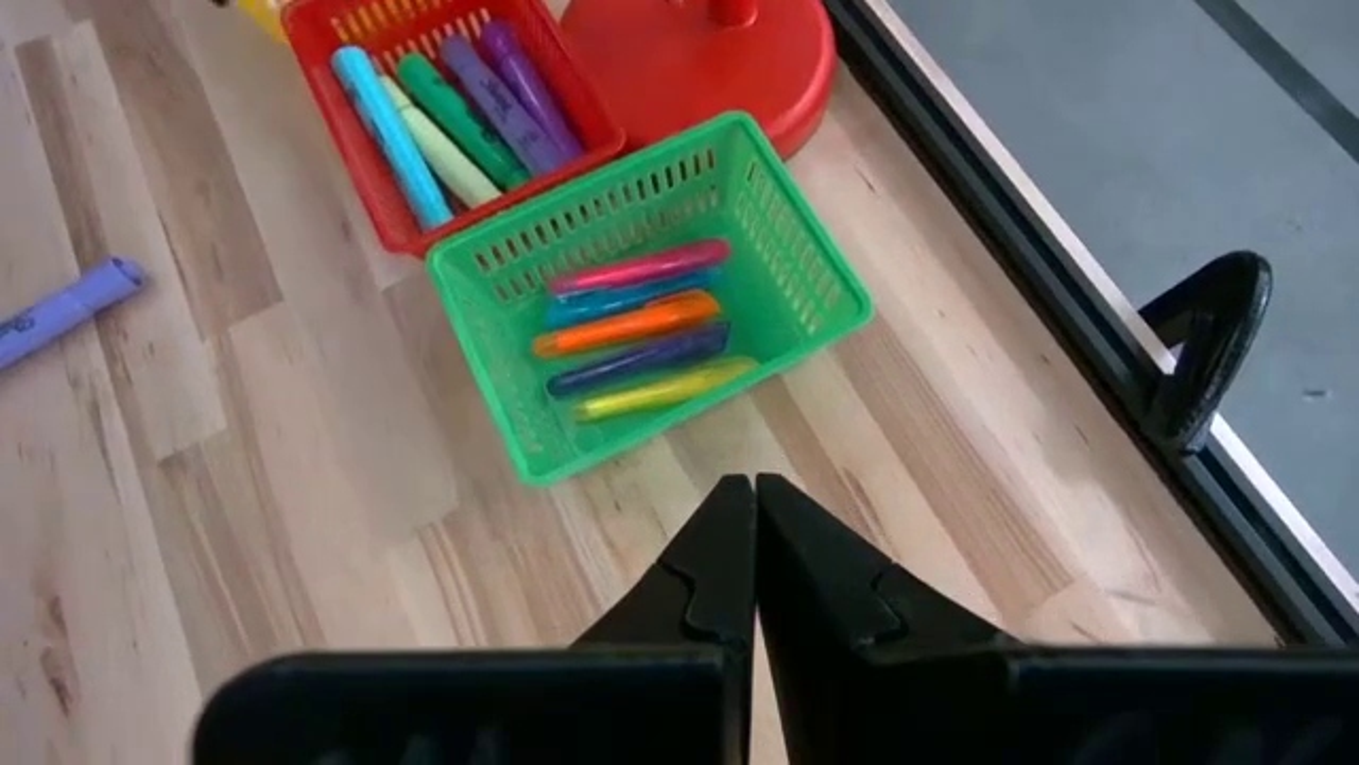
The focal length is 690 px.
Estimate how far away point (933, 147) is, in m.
0.343
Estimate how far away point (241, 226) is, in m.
0.353
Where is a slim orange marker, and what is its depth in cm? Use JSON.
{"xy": [686, 309], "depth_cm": 32.0}
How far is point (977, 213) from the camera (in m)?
0.342
